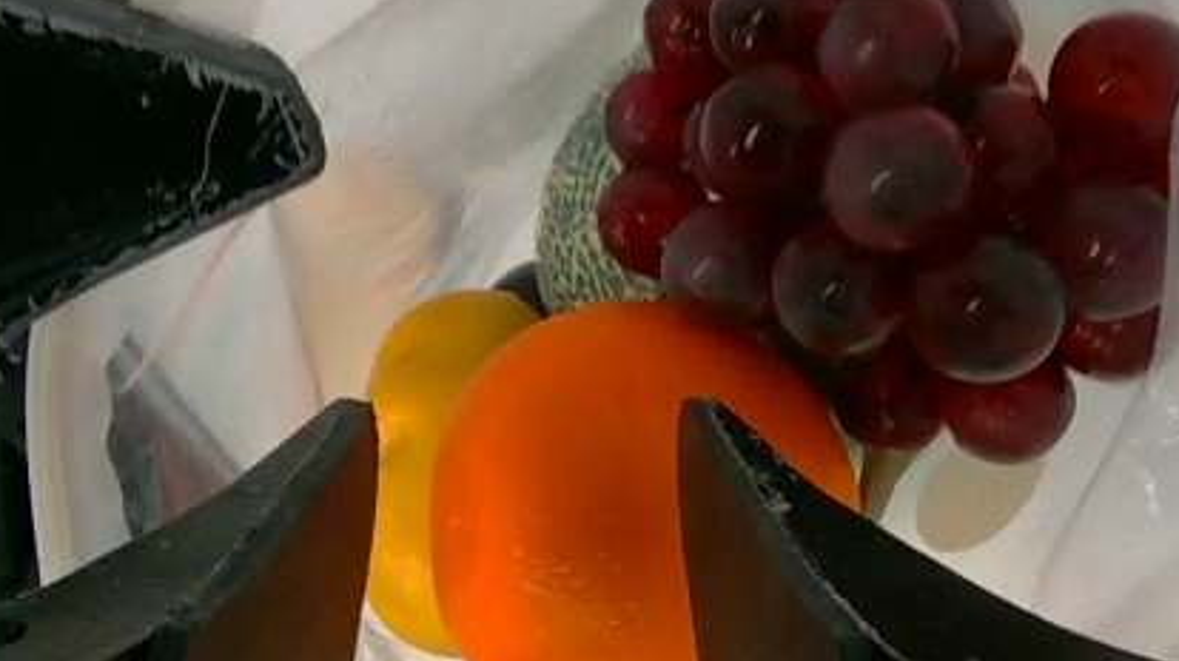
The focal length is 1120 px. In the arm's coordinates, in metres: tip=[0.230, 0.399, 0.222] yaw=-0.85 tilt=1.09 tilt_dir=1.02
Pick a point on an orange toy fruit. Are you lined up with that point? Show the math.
Orange toy fruit: pixel (556, 482)
Where the gripper would land, going straight down: (628, 419)
Error right in the picture ≈ -0.009 m
Error up in the picture ≈ -0.010 m
Picture right, in the arm's axes = (cos(yaw), sin(yaw)) = (cos(-0.85), sin(-0.85)) = (0.660, -0.751)
Picture up, in the arm's axes = (-sin(yaw), cos(yaw)) = (0.751, 0.660)
Move = error right × picture right + error up × picture up = -0.009 × (0.660, -0.751) + (-0.010) × (0.751, 0.660) = (-0.013, 0.000) m
Goal = tip + move = (0.230, 0.399) + (-0.013, 0.000) = (0.217, 0.399) m
Length of the move = √((-0.013)² + 0.000²) = 0.013 m
Lined up (within 0.02 m)? 0.013 < 0.02, so yes
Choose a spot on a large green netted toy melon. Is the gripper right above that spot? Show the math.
Large green netted toy melon: pixel (582, 272)
Where the gripper would land, going straight down: (628, 419)
Error right in the picture ≈ -0.034 m
Error up in the picture ≈ 0.033 m
Picture right, in the arm's axes = (cos(yaw), sin(yaw)) = (cos(-0.85), sin(-0.85)) = (0.660, -0.751)
Picture up, in the arm's axes = (-sin(yaw), cos(yaw)) = (0.751, 0.660)
Move = error right × picture right + error up × picture up = -0.034 × (0.660, -0.751) + 0.033 × (0.751, 0.660) = (0.002, 0.047) m
Goal = tip + move = (0.230, 0.399) + (0.002, 0.047) = (0.232, 0.446) m
Length of the move = √(0.002² + 0.047²) = 0.047 m
Lined up (within 0.02 m)? 0.047 ≥ 0.02, so no
